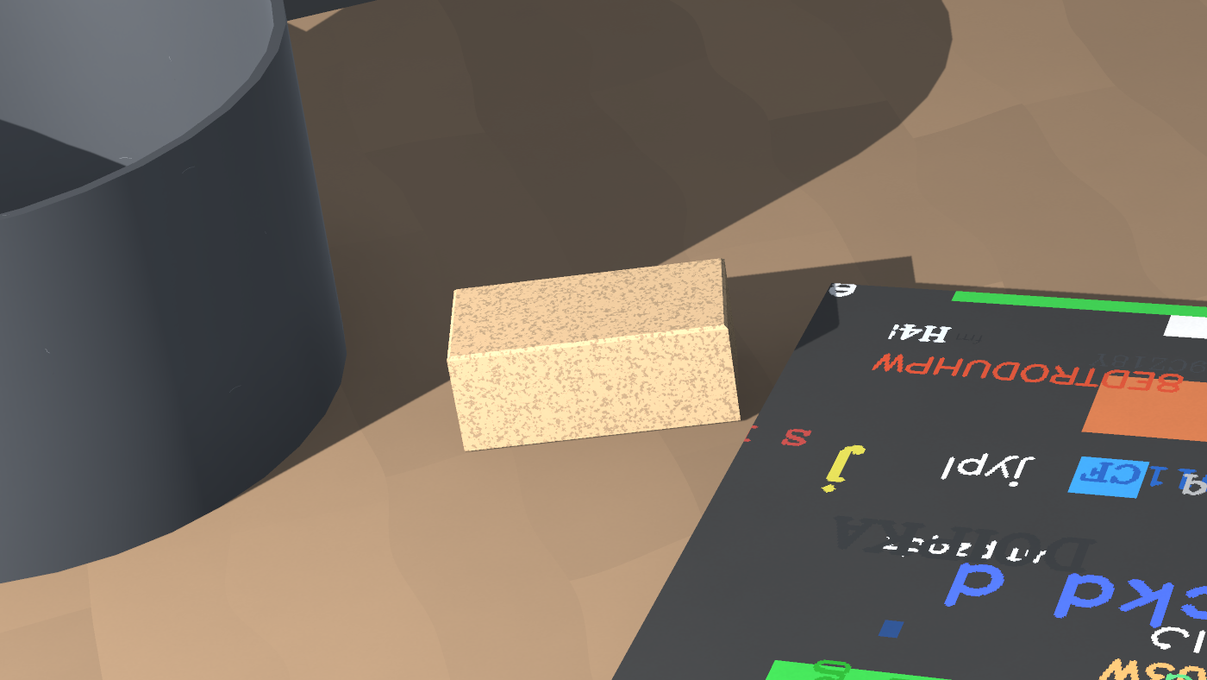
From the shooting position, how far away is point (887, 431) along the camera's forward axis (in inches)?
27.75

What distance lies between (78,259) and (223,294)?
0.043 meters

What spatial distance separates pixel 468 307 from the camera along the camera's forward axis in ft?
2.457

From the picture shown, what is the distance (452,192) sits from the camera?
0.861 meters

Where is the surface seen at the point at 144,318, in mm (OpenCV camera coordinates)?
(-106, -5, 705)

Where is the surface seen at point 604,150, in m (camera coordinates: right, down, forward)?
(0.000, -0.054, 0.870)

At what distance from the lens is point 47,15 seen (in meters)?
0.827

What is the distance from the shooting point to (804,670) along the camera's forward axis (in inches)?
24.93

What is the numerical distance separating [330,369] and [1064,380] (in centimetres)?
18.7

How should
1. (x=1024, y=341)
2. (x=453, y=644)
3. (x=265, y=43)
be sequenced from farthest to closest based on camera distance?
1. (x=265, y=43)
2. (x=1024, y=341)
3. (x=453, y=644)

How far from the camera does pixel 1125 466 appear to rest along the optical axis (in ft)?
2.229

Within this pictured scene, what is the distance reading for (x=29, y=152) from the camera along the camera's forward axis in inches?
33.35

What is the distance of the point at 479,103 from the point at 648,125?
58 millimetres

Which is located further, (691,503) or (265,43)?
(265,43)

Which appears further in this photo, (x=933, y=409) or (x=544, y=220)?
(x=544, y=220)

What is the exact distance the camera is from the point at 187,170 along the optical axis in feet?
2.295

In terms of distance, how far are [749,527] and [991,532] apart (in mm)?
54
